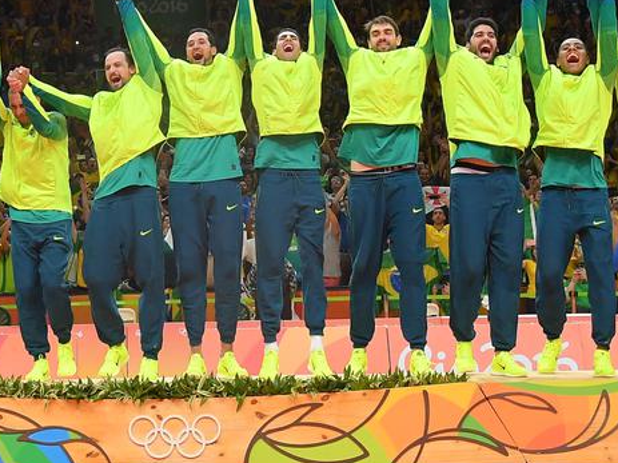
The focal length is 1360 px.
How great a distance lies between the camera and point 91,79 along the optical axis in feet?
67.9

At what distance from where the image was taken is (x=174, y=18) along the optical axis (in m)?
22.6

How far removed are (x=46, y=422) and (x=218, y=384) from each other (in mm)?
1154

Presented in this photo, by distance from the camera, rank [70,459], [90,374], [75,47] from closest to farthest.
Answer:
[70,459] < [90,374] < [75,47]

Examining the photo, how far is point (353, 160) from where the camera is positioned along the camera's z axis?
9.38m

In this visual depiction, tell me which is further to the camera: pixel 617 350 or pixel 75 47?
pixel 75 47

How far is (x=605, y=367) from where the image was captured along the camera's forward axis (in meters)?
9.41

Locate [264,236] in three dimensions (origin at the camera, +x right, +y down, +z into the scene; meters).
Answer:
(-0.31, 0.04, 9.46)

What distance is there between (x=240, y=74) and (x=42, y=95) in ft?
4.78

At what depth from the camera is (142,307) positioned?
9.52m

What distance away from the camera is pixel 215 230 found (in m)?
9.42

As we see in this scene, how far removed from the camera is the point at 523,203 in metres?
10.0

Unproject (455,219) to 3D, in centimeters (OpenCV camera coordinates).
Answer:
(99, -9, 942)

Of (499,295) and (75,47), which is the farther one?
(75,47)

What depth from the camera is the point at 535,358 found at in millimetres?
11342

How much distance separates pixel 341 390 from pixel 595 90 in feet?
8.93

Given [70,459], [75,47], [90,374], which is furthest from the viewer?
[75,47]

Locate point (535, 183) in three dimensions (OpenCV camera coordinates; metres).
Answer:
(2.76, -0.60, 17.03)

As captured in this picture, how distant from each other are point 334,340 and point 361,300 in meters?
2.28

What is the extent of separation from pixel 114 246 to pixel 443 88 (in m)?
2.53

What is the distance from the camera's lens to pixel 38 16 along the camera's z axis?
75.8 ft

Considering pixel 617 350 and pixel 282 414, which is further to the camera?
pixel 617 350

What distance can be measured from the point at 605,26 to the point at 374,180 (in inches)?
76.2
